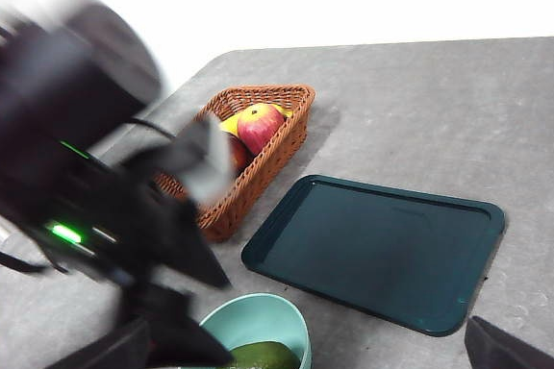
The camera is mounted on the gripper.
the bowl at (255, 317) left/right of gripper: left
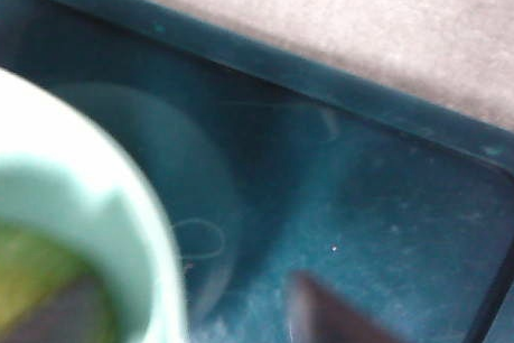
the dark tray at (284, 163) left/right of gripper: right
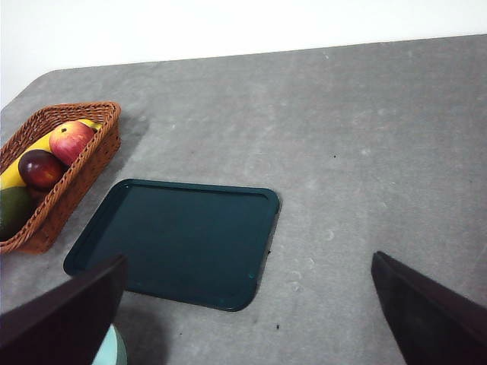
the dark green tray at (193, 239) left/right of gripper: left
